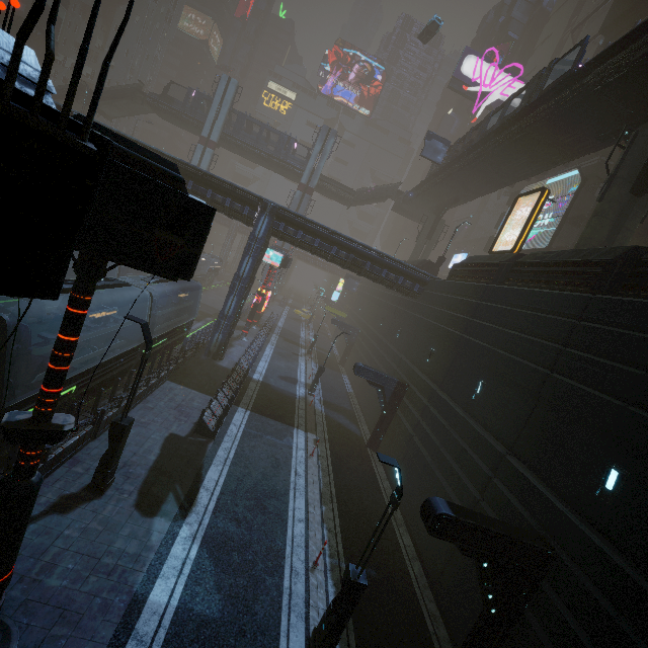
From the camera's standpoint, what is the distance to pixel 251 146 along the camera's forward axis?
4403 cm

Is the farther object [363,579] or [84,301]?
[363,579]

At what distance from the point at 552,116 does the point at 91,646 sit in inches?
1171

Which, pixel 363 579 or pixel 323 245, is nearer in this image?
pixel 363 579

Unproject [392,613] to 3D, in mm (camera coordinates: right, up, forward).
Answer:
(2210, -9347, 10477)

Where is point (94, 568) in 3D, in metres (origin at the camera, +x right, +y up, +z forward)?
(-5.79, -6.17, 8.18)

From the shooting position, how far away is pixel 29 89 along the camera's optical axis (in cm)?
219

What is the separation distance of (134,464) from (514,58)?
9788 centimetres

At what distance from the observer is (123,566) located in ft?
27.9

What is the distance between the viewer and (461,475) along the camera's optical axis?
507 inches

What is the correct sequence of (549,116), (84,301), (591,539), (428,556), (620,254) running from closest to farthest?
(84,301) → (591,539) → (620,254) → (428,556) → (549,116)

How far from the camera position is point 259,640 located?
8.20m

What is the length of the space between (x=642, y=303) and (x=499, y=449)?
245 inches

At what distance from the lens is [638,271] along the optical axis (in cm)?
980

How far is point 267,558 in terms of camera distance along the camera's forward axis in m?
10.5

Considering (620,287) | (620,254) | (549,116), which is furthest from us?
(549,116)

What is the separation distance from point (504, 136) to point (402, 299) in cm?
1395

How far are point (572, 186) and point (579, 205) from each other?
219 cm

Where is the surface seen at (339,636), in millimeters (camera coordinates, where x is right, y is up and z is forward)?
(398, -7916, 8211)

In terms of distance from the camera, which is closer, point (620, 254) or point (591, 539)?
point (591, 539)

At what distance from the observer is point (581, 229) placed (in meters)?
27.3

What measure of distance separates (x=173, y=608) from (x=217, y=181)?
78.8 feet

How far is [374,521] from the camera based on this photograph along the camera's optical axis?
1434 centimetres
